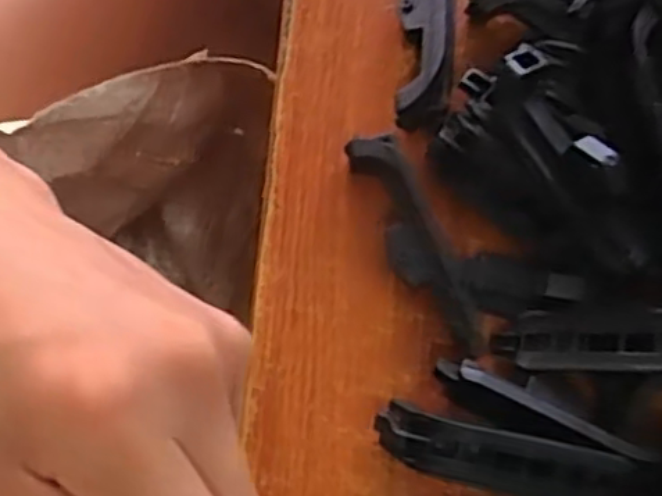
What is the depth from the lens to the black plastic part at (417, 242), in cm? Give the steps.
Edge pixels: (365, 137), (468, 357)
Physical size parallel to the image plane: about 7.5 cm
Size in the image = sqrt((468 - 365)^2 + (357 - 137)^2) = 243 px
Focal length: about 820 px
Distance from the camera = focal length * physical size / size in the image = 820 * 7.5 / 243 = 25.3 cm
